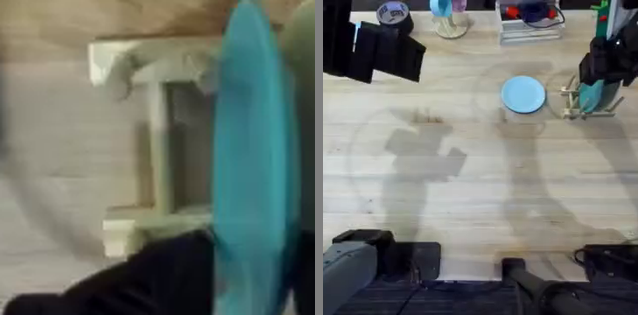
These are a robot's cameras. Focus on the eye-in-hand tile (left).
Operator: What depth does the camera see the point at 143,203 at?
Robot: 29.8 cm
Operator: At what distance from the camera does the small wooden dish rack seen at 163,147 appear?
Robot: 28.5 cm
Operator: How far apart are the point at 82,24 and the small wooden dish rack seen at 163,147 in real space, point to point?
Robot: 5.5 cm
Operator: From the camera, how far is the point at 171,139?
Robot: 28.9 cm
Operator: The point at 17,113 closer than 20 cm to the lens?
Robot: no
